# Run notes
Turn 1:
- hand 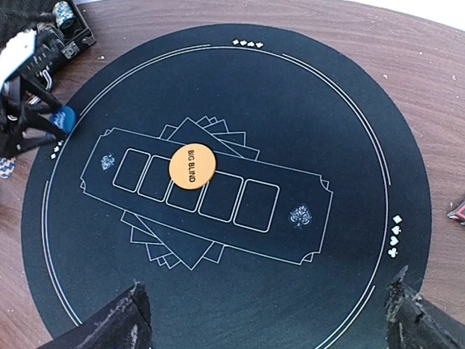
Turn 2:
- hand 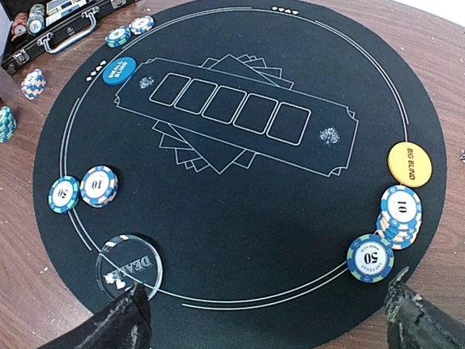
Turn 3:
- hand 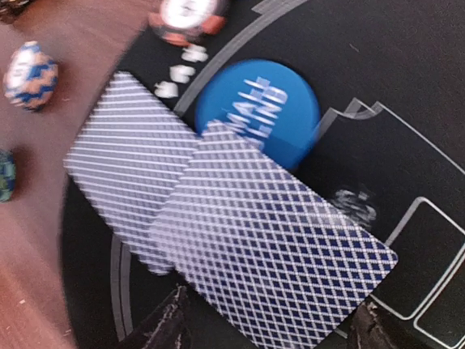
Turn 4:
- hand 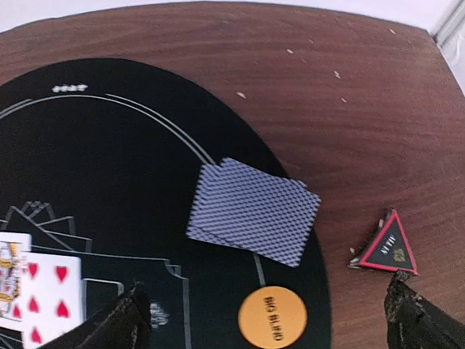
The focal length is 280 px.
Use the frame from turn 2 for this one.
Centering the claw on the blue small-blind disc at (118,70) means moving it 19.0cm to the left and 6.4cm up.
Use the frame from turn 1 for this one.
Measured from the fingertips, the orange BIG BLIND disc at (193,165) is 19.6cm away.
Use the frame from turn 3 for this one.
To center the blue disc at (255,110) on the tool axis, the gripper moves 0.5cm to the left and 6.0cm up.
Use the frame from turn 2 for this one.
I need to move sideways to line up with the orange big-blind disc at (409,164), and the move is 14.0cm to the right.
